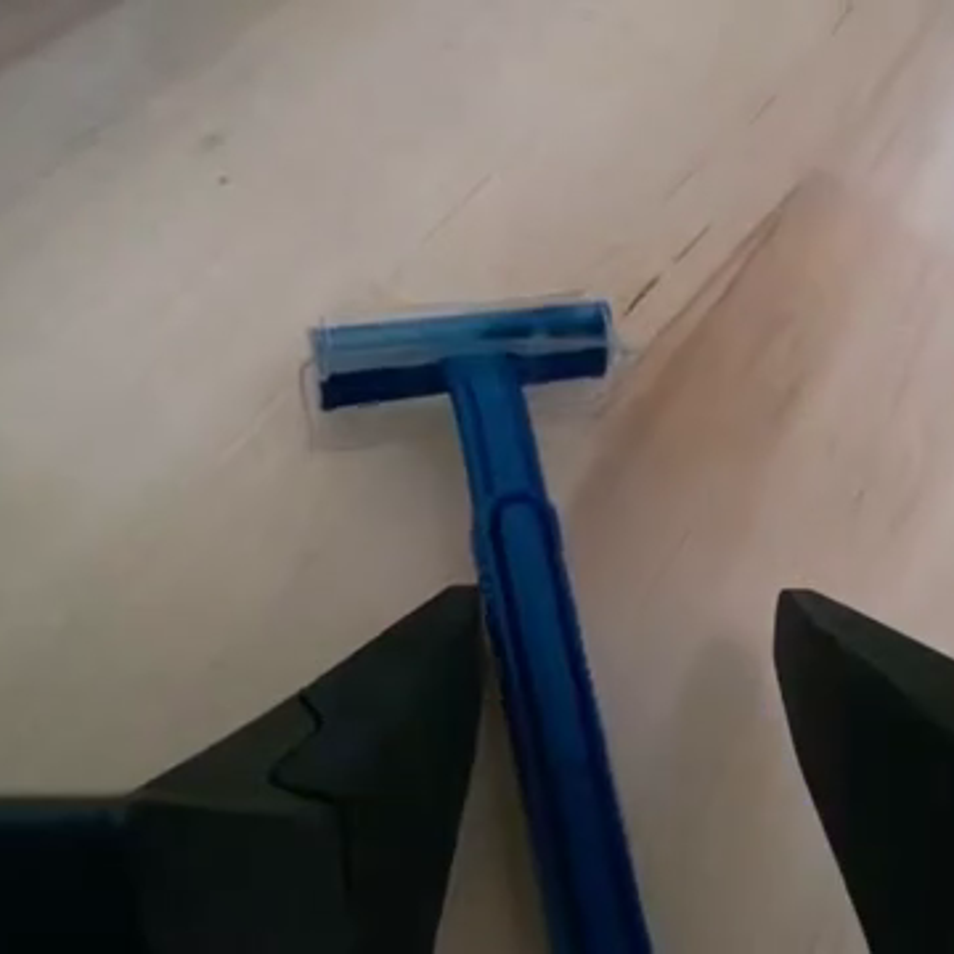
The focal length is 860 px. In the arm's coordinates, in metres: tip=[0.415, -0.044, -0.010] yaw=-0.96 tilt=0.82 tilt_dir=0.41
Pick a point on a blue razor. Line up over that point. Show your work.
Blue razor: at (507, 507)
Going straight down, the gripper lands at: (635, 634)
Offset right in the picture: about -0.018 m
Offset up in the picture: about 0.010 m
Picture right, in the arm's axes = (cos(yaw), sin(yaw)) = (cos(-0.96), sin(-0.96)) = (0.574, -0.819)
Picture up, in the arm's axes = (-sin(yaw), cos(yaw)) = (0.819, 0.574)
Move = offset right * picture right + offset up * picture up = -0.018 * (0.574, -0.819) + 0.010 * (0.819, 0.574) = (-0.002, 0.020) m
Goal = tip + move = (0.415, -0.044) + (-0.002, 0.020) = (0.413, -0.024) m
Length of the move = sqrt((-0.002)^2 + 0.020^2) = 0.02010 m
Already lined up (within 0.02 m)? 0.02010 >= 0.02, so no
